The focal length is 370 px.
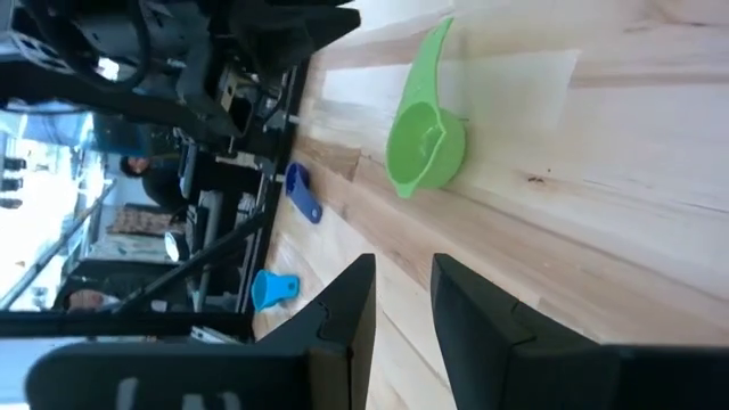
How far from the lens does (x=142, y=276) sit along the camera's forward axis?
3.239 m

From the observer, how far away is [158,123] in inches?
23.88

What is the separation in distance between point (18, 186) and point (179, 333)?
457.5 cm

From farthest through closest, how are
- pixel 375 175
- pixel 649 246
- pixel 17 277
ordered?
pixel 17 277
pixel 375 175
pixel 649 246

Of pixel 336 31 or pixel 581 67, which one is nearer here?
pixel 581 67

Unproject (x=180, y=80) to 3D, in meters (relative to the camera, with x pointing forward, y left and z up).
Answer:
(0.238, 0.123, 0.083)

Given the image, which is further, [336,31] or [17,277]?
[17,277]

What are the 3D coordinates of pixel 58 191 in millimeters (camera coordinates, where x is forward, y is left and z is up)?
(4004, 3415, 175)

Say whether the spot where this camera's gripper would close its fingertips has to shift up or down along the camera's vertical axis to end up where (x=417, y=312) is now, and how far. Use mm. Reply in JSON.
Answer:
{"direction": "down", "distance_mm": 63}

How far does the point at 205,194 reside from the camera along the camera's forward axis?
1.094 metres

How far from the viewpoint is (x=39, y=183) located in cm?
391.2

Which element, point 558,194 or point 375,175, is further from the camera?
point 375,175

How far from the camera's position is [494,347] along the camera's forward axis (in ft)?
0.212

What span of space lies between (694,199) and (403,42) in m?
0.288

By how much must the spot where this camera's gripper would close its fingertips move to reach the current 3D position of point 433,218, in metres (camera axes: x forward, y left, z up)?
(0.178, -0.039, 0.011)

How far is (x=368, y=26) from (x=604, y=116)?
33.6 centimetres

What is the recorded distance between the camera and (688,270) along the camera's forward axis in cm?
14.4

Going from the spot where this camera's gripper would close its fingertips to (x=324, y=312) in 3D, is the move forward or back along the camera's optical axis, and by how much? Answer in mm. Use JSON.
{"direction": "back", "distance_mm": 40}

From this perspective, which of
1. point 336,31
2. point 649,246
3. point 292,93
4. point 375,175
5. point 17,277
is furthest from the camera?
point 17,277

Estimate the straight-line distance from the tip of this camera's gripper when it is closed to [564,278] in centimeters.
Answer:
12.0

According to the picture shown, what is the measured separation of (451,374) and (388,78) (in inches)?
13.49

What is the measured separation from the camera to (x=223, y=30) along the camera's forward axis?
0.242m

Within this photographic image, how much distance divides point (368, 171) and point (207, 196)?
835mm

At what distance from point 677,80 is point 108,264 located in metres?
4.153

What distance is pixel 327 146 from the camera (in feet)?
1.676

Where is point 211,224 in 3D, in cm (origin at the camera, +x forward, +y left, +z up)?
(103.1, 44.4, -4.8)

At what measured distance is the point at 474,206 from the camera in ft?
0.823
